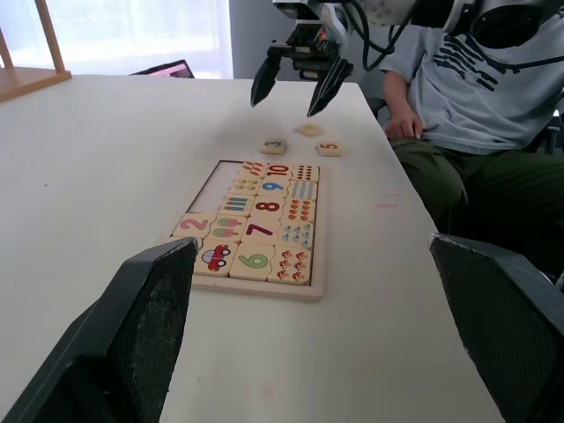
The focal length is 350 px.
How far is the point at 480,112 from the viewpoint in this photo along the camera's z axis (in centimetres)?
92.1

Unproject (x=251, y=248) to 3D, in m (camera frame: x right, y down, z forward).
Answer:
(-0.023, 0.028, 0.257)

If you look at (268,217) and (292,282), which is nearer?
(292,282)

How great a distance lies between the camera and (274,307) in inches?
8.57

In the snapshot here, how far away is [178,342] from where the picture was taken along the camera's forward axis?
86 mm

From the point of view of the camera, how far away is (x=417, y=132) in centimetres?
96.2

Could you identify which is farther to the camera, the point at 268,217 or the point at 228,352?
the point at 268,217

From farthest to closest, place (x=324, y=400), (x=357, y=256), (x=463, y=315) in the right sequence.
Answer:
(x=357, y=256)
(x=324, y=400)
(x=463, y=315)

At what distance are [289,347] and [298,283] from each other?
0.05 meters

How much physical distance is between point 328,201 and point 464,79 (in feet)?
2.71

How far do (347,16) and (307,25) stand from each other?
4.8 cm

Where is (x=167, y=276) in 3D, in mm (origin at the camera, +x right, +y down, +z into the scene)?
(-26, 15, 79)

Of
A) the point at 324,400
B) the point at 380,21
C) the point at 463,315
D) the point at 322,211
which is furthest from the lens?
the point at 380,21

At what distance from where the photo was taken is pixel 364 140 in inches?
18.14

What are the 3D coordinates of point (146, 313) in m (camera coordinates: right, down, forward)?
(-0.026, 0.020, 0.067)

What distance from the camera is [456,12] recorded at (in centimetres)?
37.5

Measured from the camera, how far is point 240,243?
0.26 meters

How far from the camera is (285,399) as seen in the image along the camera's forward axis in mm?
168

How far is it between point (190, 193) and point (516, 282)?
298mm

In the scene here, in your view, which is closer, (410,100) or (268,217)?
(268,217)

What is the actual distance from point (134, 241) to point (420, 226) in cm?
23.5

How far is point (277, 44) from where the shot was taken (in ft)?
1.36

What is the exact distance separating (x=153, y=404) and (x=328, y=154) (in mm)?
371
